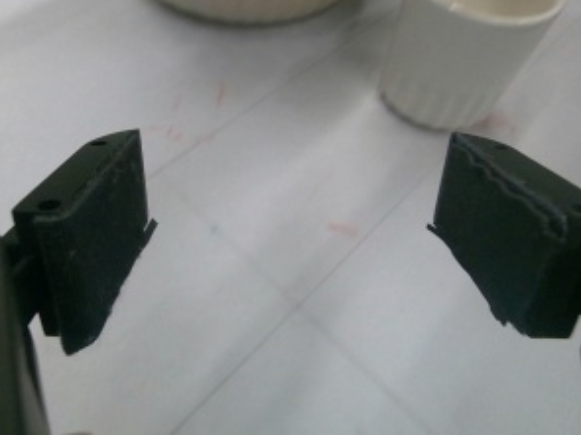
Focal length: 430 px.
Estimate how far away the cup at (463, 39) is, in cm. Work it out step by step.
Actual size ≈ 6.0 cm
Opposite edges: (399, 15), (526, 62)
Size in the image = sqrt((526 - 399)^2 + (62 - 15)^2) = 135 px
Distance = focal length * actual size / size in the image = 430 * 6.0 / 135 = 19.1 cm
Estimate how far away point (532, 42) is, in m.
0.181
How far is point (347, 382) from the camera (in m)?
0.158
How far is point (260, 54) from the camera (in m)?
0.257
